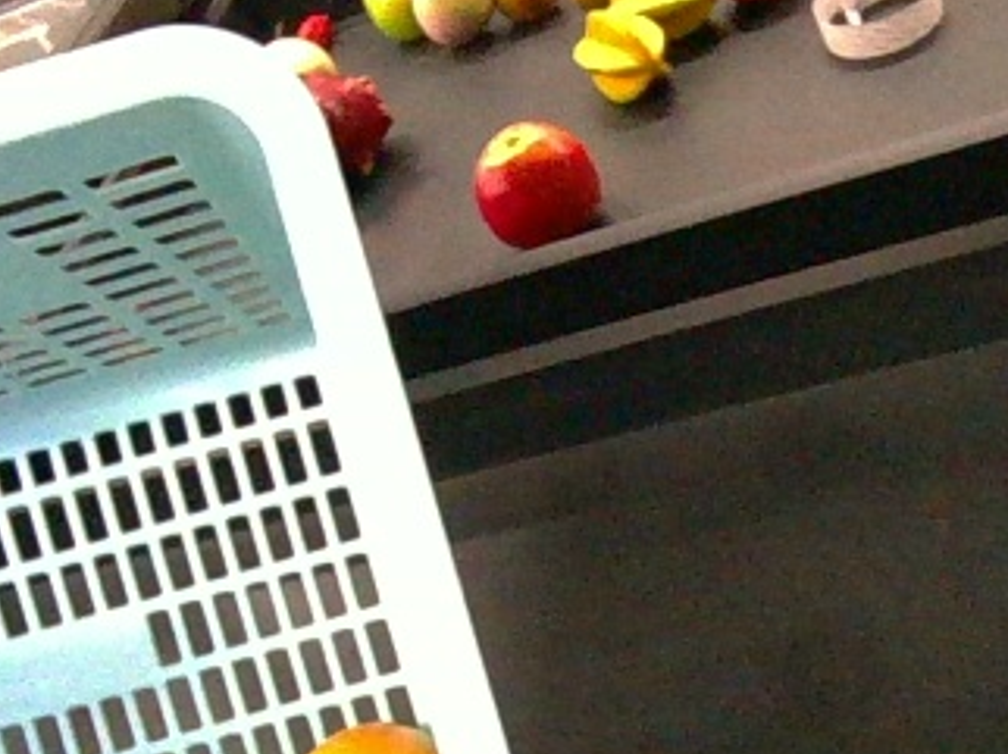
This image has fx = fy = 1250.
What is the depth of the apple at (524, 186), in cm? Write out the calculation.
Physical size ≈ 9.6 cm
Edge pixels: (476, 204), (593, 161)
Size in pixels = √((593 - 476)² + (204 - 161)²) = 125 px
Distance from the camera = focal length × physical size / size in pixels = 1250 × 9.6 / 125 = 96.0 cm
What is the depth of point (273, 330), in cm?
48.3
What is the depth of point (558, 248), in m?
0.837
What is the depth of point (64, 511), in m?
0.512
